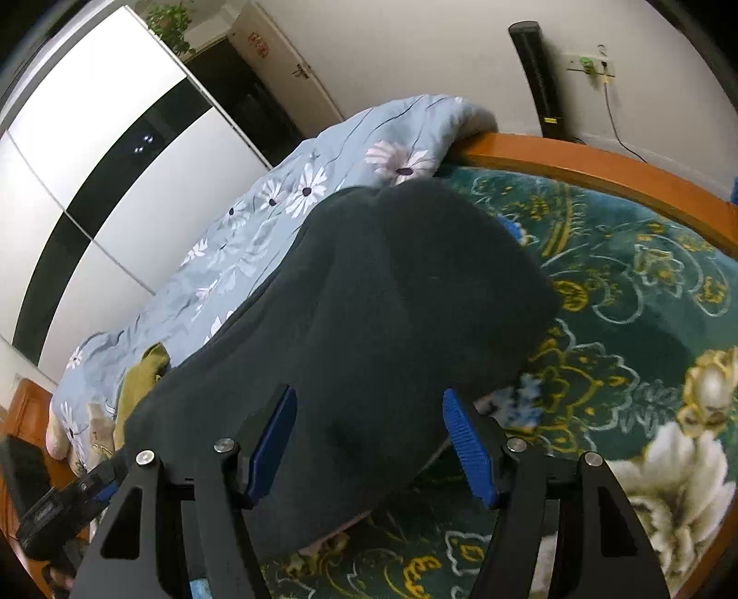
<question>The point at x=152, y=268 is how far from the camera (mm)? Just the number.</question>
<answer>1292</answer>
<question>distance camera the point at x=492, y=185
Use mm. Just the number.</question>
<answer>401</answer>
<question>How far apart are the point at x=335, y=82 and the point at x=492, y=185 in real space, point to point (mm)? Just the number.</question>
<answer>2378</answer>
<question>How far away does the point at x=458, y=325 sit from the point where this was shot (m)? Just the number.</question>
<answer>0.160</answer>
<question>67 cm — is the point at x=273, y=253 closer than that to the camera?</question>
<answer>Yep</answer>
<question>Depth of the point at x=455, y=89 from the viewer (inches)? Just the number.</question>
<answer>48.9</answer>
